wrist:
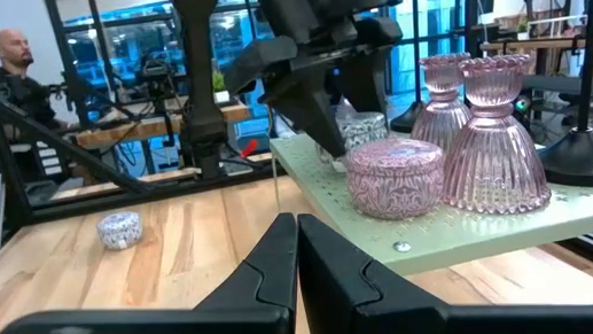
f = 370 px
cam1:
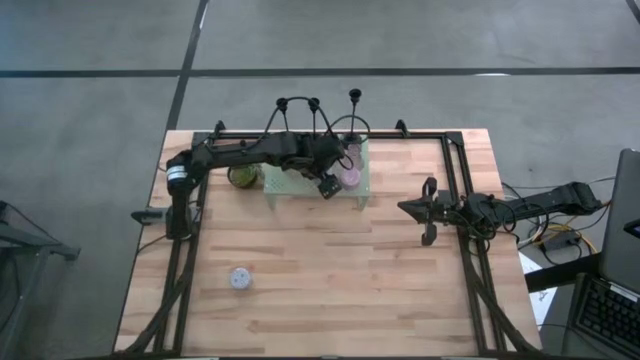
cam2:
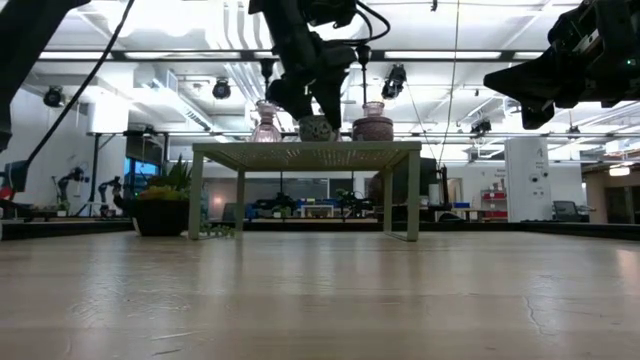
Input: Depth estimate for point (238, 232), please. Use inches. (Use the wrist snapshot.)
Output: About 21.5 inches
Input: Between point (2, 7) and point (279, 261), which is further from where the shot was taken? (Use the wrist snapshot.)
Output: Point (2, 7)
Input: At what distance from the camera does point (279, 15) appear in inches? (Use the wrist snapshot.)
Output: About 11.7 inches
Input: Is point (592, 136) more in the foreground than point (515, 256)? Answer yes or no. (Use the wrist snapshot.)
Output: Yes
